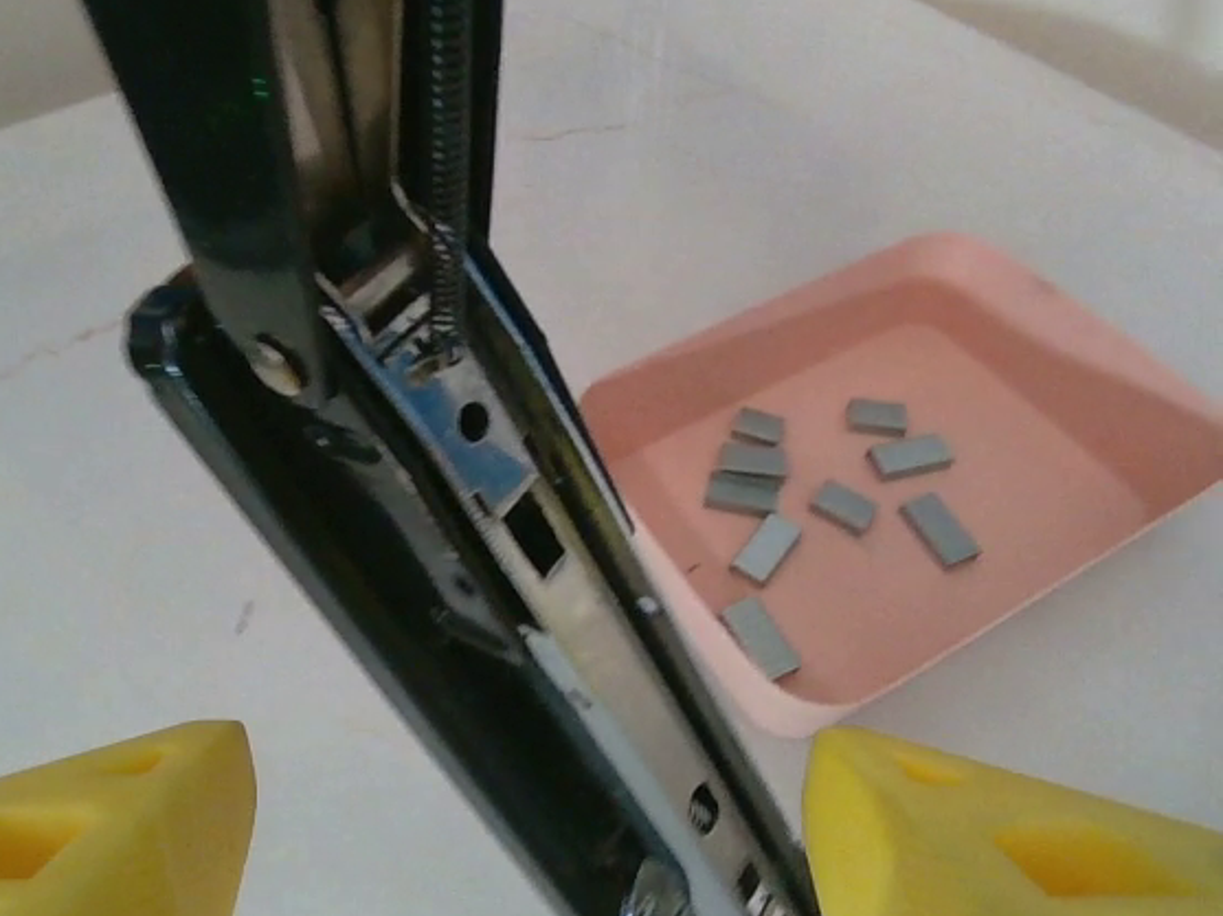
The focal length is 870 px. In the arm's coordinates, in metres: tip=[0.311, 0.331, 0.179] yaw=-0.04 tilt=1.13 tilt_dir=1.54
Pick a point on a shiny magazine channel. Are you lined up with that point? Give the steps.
Shiny magazine channel: pixel (565, 589)
Where the gripper would land if it went straight down: (533, 819)
Offset right in the image ~ 0.004 m
Offset up in the image ~ 0.015 m
Image right, in the arm's axes = (cos(yaw), sin(yaw)) = (cos(-0.04), sin(-0.04)) = (0.999, -0.040)
Image up, in the arm's axes = (-sin(yaw), cos(yaw)) = (0.040, 0.999)
Move = offset right * image right + offset up * image up = 0.004 * (0.999, -0.040) + 0.015 * (0.040, 0.999) = (0.005, 0.015) m
Goal = tip + move = (0.311, 0.331) + (0.005, 0.015) = (0.316, 0.346) m
Length of the move = sqrt(0.005**2 + 0.015**2) = 0.016 m
Lined up (within 0.02 m)? 0.016 < 0.02, so yes
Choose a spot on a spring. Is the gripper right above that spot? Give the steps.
Spring: pixel (442, 130)
Where the gripper would land if it went straight down: (533, 819)
Offset right in the image ~ -0.005 m
Offset up in the image ~ 0.031 m
Image right, in the arm's axes = (cos(yaw), sin(yaw)) = (cos(-0.04), sin(-0.04)) = (0.999, -0.040)
Image up, in the arm's axes = (-sin(yaw), cos(yaw)) = (0.040, 0.999)
Move = offset right * image right + offset up * image up = -0.005 * (0.999, -0.040) + 0.031 * (0.040, 0.999) = (-0.004, 0.031) m
Goal = tip + move = (0.311, 0.331) + (-0.004, 0.031) = (0.307, 0.362) m
Length of the move = sqrt((-0.004)**2 + 0.031**2) = 0.031 m
Lined up (within 0.02 m)? 0.031 >= 0.02, so no
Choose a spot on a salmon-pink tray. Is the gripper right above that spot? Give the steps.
Salmon-pink tray: pixel (1079, 559)
Where the gripper would land if it went straight down: (533, 819)
Offset right in the image ~ 0.178 m
Offset up in the image ~ 0.118 m
Image right, in the arm's axes = (cos(yaw), sin(yaw)) = (cos(-0.04), sin(-0.04)) = (0.999, -0.040)
Image up, in the arm's axes = (-sin(yaw), cos(yaw)) = (0.040, 0.999)
Move = offset right * image right + offset up * image up = 0.178 * (0.999, -0.040) + 0.118 * (0.040, 0.999) = (0.183, 0.111) m
Goal = tip + move = (0.311, 0.331) + (0.183, 0.111) = (0.494, 0.442) m
Length of the move = sqrt(0.183**2 + 0.111**2) = 0.214 m
Lined up (within 0.02 m)? 0.214 >= 0.02, so no
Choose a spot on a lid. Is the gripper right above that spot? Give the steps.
Lid: pixel (189, 104)
Where the gripper would land if it went straight down: (533, 819)
Offset right in the image ~ -0.021 m
Offset up in the image ~ 0.021 m
Image right, in the arm's axes = (cos(yaw), sin(yaw)) = (cos(-0.04), sin(-0.04)) = (0.999, -0.040)
Image up, in the arm's axes = (-sin(yaw), cos(yaw)) = (0.040, 0.999)
Move = offset right * image right + offset up * image up = -0.021 * (0.999, -0.040) + 0.021 * (0.040, 0.999) = (-0.020, 0.022) m
Goal = tip + move = (0.311, 0.331) + (-0.020, 0.022) = (0.291, 0.353) m
Length of the move = sqrt((-0.020)**2 + 0.022**2) = 0.030 m
Lined up (within 0.02 m)? 0.030 >= 0.02, so no
